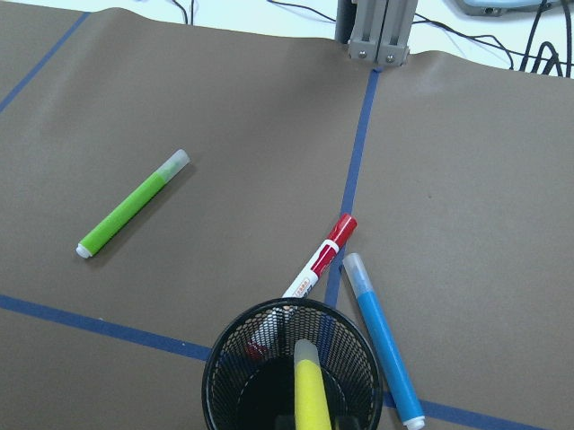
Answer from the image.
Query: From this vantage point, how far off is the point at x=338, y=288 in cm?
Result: 33.8
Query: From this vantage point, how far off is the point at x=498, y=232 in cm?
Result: 36.6
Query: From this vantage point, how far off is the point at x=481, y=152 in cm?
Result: 42.0
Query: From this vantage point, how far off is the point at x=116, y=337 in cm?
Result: 31.6
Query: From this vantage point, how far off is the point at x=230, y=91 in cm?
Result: 47.7
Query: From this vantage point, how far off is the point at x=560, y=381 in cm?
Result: 29.5
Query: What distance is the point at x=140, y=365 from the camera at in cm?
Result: 30.4
